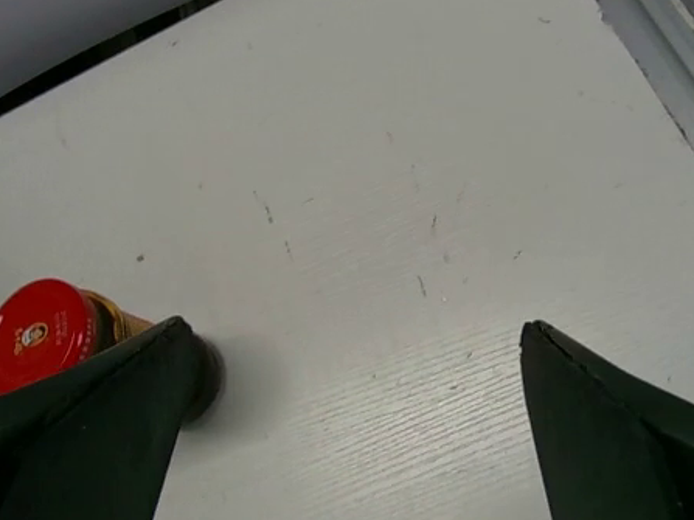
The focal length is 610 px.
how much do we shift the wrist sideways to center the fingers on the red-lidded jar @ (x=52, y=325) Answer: 16.1cm to the left
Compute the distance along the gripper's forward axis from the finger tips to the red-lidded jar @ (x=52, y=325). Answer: 8.6cm
